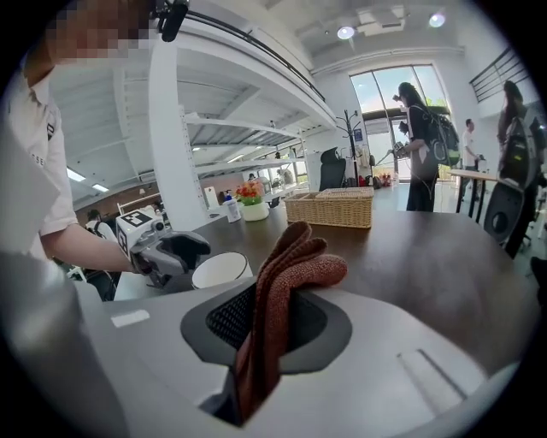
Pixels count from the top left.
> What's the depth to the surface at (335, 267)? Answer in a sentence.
Looking through the camera, the surface at (335, 267) is about 8.4 centimeters away.
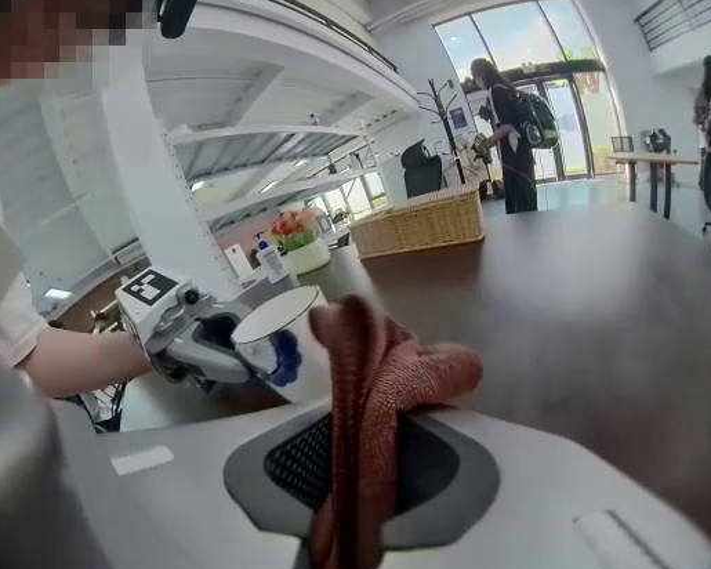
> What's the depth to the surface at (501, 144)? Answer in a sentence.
Looking through the camera, the surface at (501, 144) is about 113.1 centimeters away.
